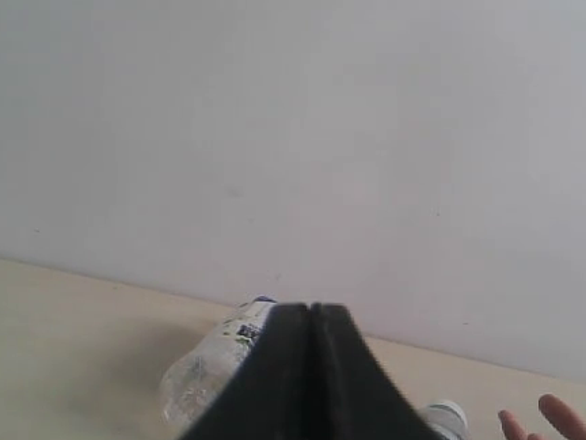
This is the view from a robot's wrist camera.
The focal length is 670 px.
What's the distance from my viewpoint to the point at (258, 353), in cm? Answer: About 10 centimeters
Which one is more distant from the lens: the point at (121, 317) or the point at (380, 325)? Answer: The point at (380, 325)
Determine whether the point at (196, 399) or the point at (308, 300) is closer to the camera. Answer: The point at (196, 399)
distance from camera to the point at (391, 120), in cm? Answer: About 70 centimeters
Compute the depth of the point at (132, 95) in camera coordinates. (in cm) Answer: About 64 centimeters
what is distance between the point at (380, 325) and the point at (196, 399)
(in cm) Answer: About 34 centimeters
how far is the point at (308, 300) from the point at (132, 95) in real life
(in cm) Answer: About 30 centimeters
